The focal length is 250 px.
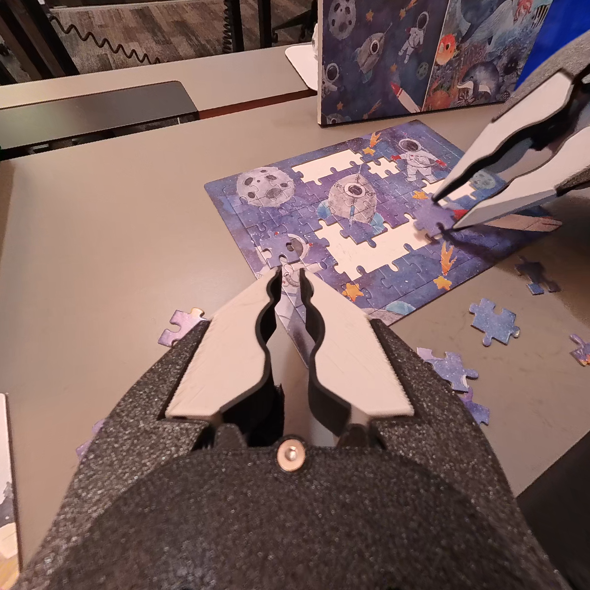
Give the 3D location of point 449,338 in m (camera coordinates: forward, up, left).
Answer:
(0.188, -0.033, -0.117)

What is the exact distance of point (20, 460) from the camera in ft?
0.461

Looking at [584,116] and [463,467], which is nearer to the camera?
[463,467]

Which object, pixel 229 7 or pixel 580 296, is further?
pixel 229 7

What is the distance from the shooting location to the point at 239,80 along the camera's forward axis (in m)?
0.369

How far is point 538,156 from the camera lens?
0.975 feet

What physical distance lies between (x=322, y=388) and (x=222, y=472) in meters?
0.032

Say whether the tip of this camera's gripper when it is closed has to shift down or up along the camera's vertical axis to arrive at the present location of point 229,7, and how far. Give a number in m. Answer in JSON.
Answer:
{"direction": "up", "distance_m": 1.491}

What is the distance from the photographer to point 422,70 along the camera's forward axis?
0.310 meters

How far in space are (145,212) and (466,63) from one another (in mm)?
433

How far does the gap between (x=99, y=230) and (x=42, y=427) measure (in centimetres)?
15.8

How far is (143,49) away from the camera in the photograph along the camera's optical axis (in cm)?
193.3

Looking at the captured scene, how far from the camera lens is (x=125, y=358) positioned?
17.0 centimetres

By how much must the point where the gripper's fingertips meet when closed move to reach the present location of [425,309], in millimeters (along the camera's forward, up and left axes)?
(47, -26, -105)

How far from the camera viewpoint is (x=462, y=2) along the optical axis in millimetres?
277

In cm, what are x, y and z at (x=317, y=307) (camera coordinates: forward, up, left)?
(10.3, -0.5, -0.9)

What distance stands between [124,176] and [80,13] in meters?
3.523

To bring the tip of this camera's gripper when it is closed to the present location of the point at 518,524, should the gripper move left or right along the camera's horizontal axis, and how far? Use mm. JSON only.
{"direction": "right", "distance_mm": 41}

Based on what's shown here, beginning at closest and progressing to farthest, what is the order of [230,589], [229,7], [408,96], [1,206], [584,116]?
1. [230,589]
2. [584,116]
3. [1,206]
4. [408,96]
5. [229,7]

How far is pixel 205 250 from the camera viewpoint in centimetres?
21.8

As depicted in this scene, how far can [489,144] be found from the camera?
0.198 m

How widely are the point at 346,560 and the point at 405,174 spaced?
321 mm

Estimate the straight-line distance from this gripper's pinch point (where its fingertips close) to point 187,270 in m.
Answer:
0.104

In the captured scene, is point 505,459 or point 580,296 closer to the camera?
point 505,459

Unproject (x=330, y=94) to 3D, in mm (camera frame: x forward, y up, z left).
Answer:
(297, 240, -42)

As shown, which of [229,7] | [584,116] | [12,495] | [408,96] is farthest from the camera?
[229,7]

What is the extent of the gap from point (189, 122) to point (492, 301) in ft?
1.316
